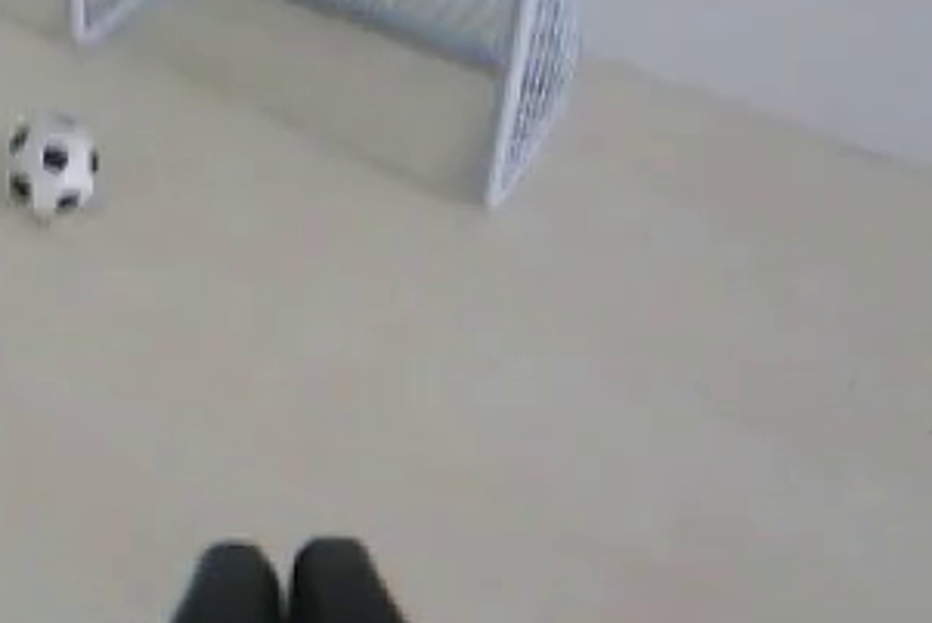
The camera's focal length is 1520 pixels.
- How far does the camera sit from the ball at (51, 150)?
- 586 mm.
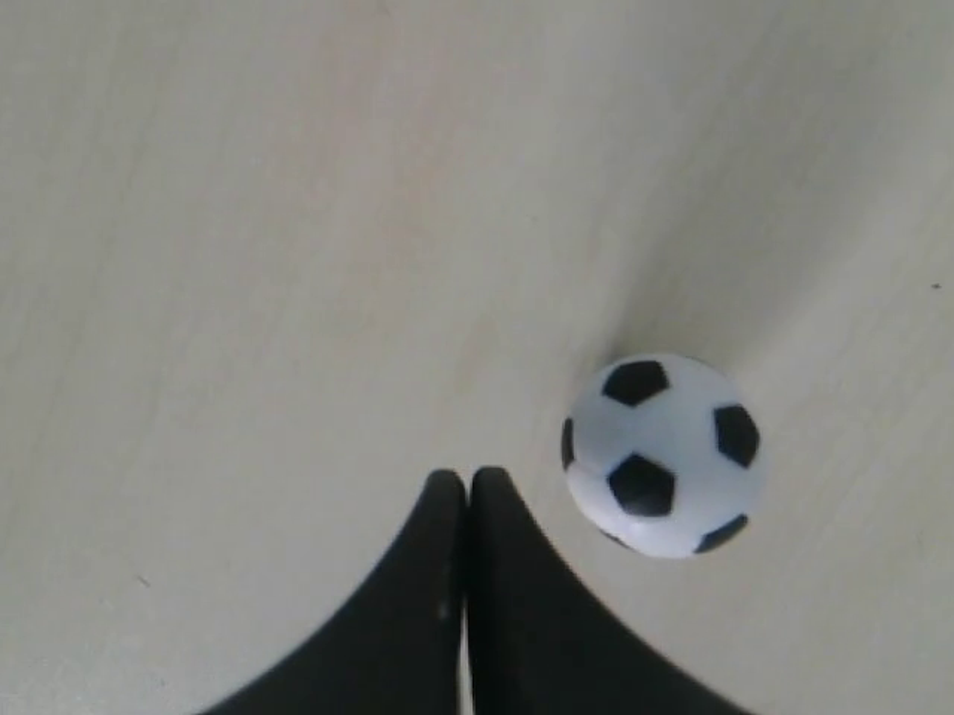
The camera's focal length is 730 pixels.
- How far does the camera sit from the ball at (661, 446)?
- 113 mm.
